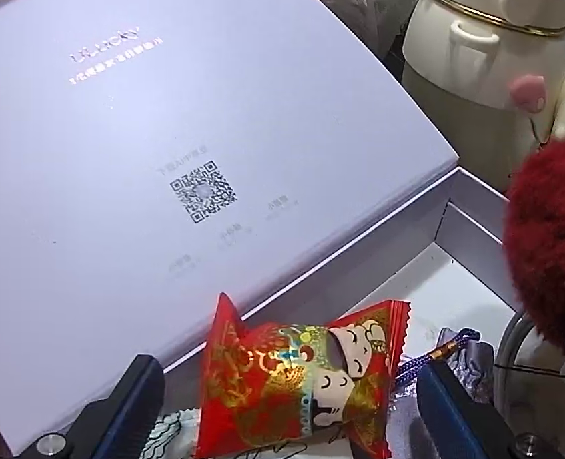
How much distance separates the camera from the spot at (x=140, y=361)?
Somewhere near 0.105 meters.
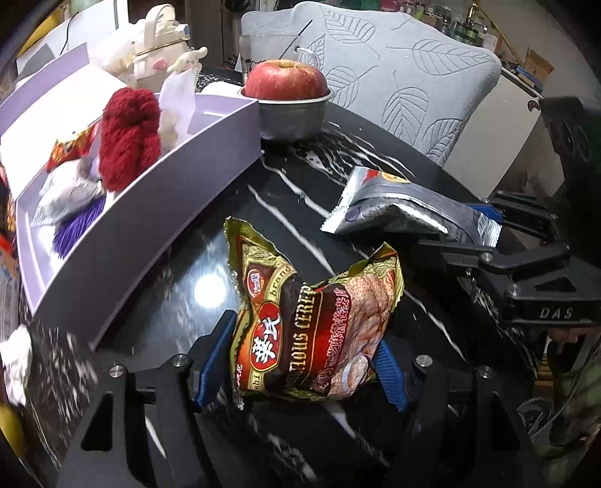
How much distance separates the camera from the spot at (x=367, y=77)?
Somewhere near 0.308 meters.
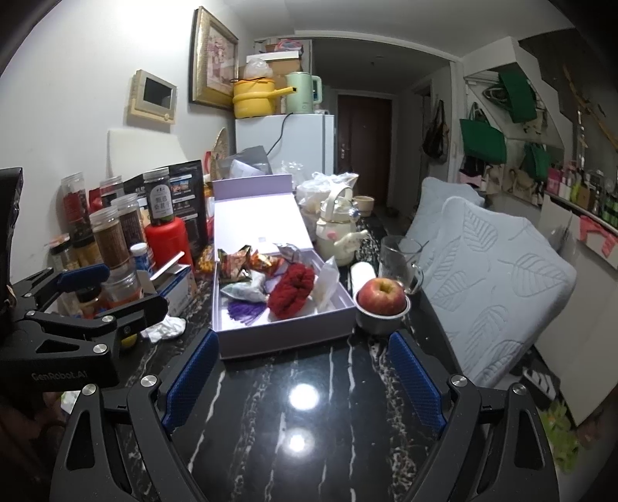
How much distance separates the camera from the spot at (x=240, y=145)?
Somewhere near 1.103 meters.
